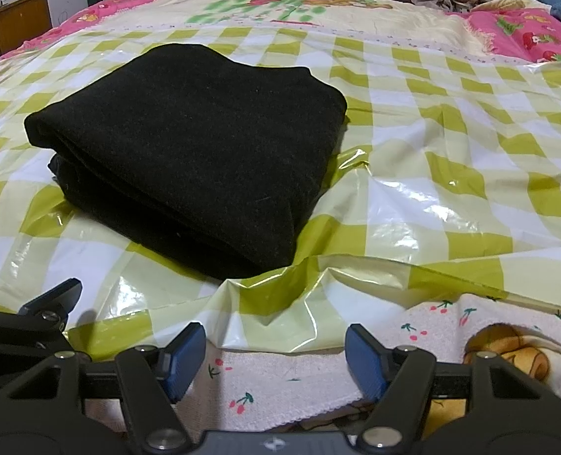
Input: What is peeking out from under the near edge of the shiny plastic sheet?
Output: Pale cloth with red cherries
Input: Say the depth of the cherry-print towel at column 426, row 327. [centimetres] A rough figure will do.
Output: Roughly 16 centimetres from the viewpoint.
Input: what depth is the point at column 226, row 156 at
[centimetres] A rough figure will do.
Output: Looks like 23 centimetres.
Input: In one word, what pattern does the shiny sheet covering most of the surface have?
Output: Checked
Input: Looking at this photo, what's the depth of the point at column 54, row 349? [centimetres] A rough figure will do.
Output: Close to 11 centimetres.
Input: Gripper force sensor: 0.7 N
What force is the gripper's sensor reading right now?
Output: The gripper's force sensor reads 0.7 N.
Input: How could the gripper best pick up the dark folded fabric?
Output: Pinch the folded layers together gently
